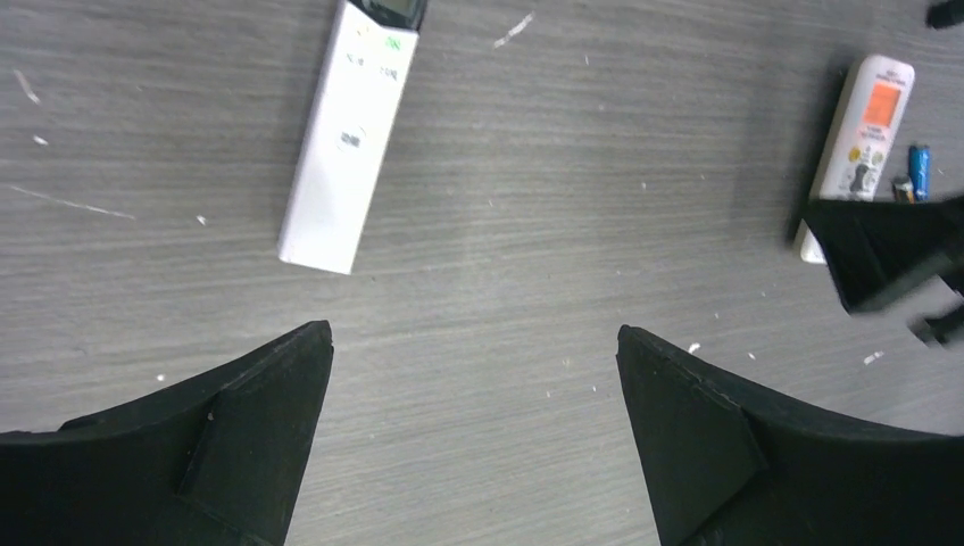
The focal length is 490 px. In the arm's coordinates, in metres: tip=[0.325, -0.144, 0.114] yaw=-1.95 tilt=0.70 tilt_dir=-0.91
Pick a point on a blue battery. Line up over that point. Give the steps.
Blue battery: pixel (919, 173)
Spot straight below the gripper: (393, 258)
Offset right in the picture ≈ 0.405 m
Offset up in the picture ≈ 0.032 m
Picture right, in the arm's axes = (cos(yaw), sin(yaw)) = (cos(-1.95), sin(-1.95)) = (-0.370, -0.929)
Picture up, in the arm's axes = (-sin(yaw), cos(yaw)) = (0.929, -0.370)
Move = offset right · picture right + offset up · picture up = 0.405 · (-0.370, -0.929) + 0.032 · (0.929, -0.370) = (-0.120, -0.388) m
New position = tip + move = (0.325, -0.144) + (-0.120, -0.388) = (0.205, -0.532) m
Distance to move = √((-0.120)² + (-0.388)²) = 0.406 m
Lined up already (within 0.02 m)? 0.406 ≥ 0.02, so no
